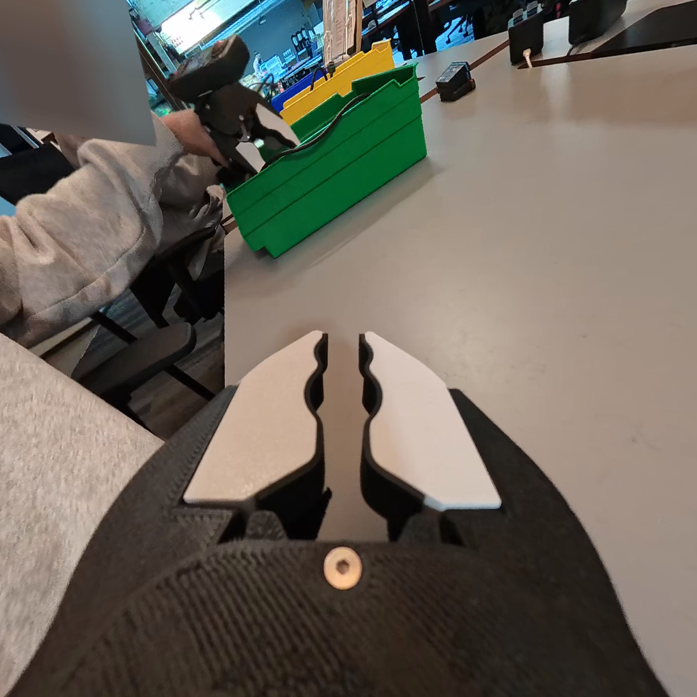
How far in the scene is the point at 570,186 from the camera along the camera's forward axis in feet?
0.879

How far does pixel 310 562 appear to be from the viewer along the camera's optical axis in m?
0.050

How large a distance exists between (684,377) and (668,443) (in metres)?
0.035

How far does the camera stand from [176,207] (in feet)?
3.179

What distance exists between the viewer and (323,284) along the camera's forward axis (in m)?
0.347

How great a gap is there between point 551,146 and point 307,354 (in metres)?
0.369

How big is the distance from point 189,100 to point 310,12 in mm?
6489

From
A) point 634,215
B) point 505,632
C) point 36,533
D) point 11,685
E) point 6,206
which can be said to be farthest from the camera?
point 6,206

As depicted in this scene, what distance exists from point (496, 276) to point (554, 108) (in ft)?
0.971

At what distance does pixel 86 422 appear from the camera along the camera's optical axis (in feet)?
0.849

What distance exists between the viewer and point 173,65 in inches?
177.93

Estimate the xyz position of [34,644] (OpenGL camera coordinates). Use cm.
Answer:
(-16.8, -15.9, -16.1)

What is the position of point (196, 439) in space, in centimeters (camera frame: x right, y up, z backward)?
(-3.8, -2.3, -7.6)

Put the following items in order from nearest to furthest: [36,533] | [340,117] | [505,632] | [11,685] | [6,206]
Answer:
1. [505,632]
2. [11,685]
3. [36,533]
4. [340,117]
5. [6,206]

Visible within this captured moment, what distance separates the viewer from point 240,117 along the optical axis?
426mm

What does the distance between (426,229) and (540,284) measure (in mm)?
145

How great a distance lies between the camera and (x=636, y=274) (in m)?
0.188

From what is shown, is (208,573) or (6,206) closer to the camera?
(208,573)

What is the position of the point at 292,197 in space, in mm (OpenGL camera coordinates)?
(-74, 195, -408)

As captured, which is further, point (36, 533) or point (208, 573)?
point (36, 533)

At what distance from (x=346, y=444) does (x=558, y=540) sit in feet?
0.489

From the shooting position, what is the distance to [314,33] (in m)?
4.844

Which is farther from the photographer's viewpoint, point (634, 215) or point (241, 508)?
point (634, 215)
